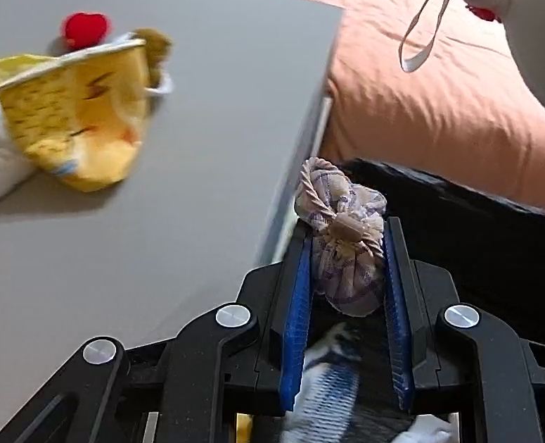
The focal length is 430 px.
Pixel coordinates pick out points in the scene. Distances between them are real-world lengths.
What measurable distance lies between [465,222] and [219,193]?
0.848 ft

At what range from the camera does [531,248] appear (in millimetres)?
406

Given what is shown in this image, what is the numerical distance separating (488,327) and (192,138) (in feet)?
0.871

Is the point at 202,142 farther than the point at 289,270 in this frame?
Yes

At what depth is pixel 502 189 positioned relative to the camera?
2.980 feet

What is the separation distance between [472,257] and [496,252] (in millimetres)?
29

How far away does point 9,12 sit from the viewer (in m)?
0.397

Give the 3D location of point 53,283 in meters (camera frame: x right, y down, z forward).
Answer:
(-0.128, 0.041, 0.230)

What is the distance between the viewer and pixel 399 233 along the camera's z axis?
109 mm

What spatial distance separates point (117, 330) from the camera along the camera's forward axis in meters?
0.220

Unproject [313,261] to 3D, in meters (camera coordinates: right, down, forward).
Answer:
(0.010, 0.010, 0.112)

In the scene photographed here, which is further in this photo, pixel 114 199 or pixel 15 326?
pixel 114 199

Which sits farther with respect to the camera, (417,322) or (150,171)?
(150,171)

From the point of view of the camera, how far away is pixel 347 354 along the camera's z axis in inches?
18.26

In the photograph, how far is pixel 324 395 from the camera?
0.430 m

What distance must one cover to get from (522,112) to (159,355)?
1.008 m

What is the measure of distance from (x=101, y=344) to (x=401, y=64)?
907mm

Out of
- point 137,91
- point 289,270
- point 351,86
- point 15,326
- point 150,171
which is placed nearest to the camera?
point 289,270

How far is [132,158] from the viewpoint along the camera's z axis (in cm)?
27.0

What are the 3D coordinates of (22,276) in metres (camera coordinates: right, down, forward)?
(-0.151, 0.039, 0.229)

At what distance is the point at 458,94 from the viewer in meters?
0.869

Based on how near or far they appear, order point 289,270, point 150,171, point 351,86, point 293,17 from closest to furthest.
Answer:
point 289,270
point 150,171
point 293,17
point 351,86

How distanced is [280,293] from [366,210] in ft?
0.123
